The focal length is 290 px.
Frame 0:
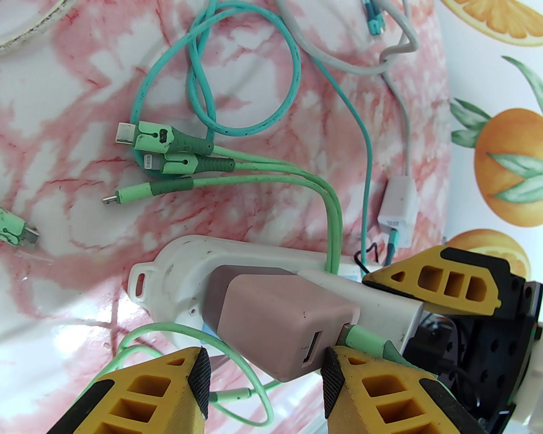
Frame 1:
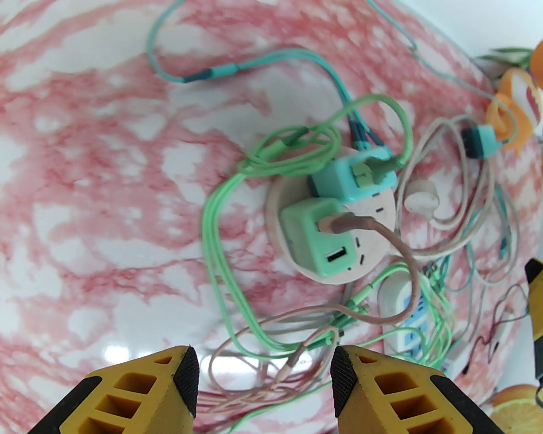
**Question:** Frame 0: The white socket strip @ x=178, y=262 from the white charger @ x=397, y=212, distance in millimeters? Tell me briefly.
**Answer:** Somewhere around 194 millimeters.

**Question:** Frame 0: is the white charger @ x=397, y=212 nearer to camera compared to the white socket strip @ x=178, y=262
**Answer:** no

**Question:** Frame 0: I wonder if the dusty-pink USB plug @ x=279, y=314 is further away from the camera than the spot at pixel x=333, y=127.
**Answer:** no

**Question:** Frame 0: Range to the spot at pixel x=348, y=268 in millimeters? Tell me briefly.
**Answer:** Approximately 178 millimeters.

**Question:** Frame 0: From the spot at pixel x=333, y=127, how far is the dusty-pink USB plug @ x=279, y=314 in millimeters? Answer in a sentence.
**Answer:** The distance is about 147 millimeters.

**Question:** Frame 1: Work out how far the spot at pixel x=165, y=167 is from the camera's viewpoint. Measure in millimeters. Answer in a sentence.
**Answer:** The camera is 191 millimeters from the spot at pixel x=165, y=167.

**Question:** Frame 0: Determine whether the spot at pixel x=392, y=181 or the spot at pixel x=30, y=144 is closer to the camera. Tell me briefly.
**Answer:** The spot at pixel x=30, y=144, I think.

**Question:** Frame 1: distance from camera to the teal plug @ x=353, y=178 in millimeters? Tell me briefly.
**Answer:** Estimated at 150 millimeters.

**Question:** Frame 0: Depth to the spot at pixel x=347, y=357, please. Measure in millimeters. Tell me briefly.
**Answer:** Depth: 79 millimeters.

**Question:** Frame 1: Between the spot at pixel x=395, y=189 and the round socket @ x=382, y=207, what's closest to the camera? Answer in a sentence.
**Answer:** It's the round socket @ x=382, y=207.

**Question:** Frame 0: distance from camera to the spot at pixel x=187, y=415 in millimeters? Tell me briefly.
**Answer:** Close to 62 millimeters.

